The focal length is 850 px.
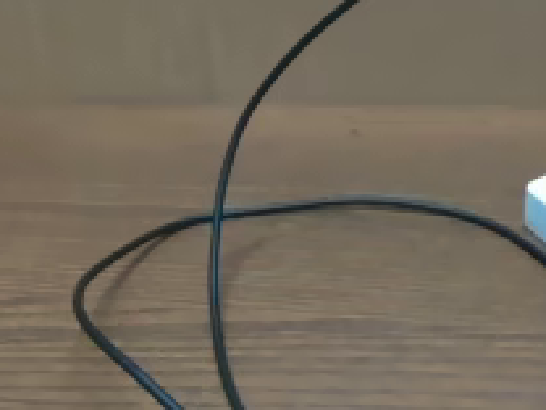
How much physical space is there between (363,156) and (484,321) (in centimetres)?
17.8

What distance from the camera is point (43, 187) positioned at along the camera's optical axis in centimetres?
54.4

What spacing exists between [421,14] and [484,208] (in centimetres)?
17.1

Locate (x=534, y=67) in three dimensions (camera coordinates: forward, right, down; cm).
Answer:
(60.1, 18.3, -9.7)

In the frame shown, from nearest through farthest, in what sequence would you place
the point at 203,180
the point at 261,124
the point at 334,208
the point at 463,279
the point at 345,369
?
1. the point at 345,369
2. the point at 463,279
3. the point at 334,208
4. the point at 203,180
5. the point at 261,124

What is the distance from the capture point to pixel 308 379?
14.87 inches

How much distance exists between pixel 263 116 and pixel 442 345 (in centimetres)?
27.3

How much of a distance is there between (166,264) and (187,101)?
0.727 feet

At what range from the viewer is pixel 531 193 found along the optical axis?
0.457 m

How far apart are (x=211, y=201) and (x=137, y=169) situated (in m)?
0.069

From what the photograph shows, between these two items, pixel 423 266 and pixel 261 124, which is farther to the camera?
pixel 261 124

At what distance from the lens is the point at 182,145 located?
0.587m

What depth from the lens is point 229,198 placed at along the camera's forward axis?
521 millimetres

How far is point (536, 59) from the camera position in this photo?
0.598 m

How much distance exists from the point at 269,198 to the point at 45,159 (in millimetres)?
170

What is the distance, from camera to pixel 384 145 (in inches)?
22.44

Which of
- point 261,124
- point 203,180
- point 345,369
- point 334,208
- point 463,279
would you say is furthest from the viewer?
point 261,124

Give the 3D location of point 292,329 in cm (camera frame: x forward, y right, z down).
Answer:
(40.9, 0.9, 5.8)

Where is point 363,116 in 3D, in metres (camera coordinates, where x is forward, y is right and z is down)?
(0.609, 0.064, -0.063)

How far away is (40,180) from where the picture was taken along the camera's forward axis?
1.823 feet

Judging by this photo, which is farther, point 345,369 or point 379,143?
point 379,143

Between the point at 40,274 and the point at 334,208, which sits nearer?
the point at 40,274

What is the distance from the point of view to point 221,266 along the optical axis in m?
0.456
